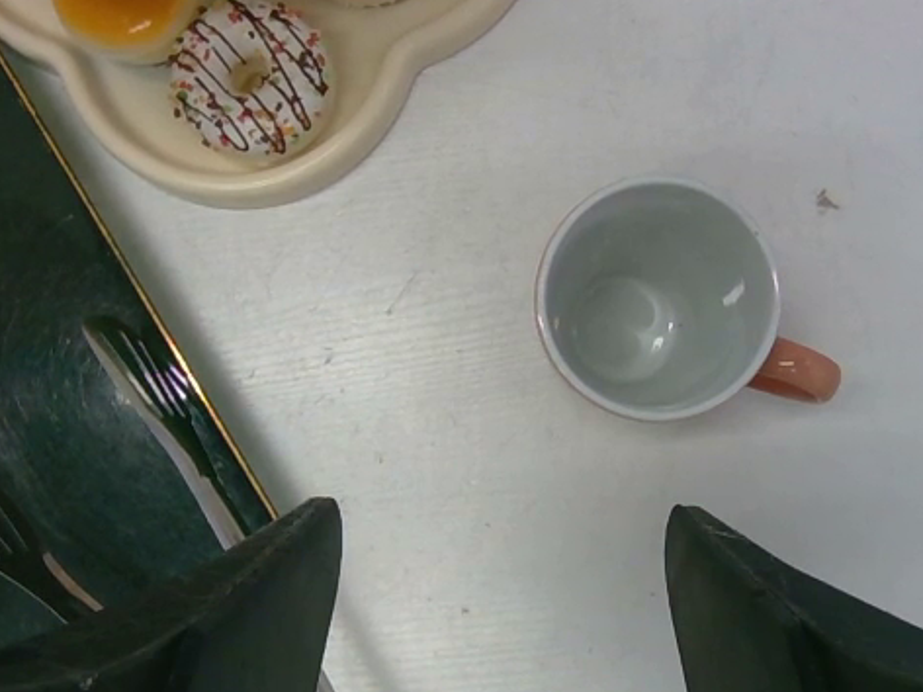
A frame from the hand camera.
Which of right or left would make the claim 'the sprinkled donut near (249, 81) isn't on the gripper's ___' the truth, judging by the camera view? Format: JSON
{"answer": "right"}
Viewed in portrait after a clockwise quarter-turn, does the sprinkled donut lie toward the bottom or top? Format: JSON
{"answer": "top"}
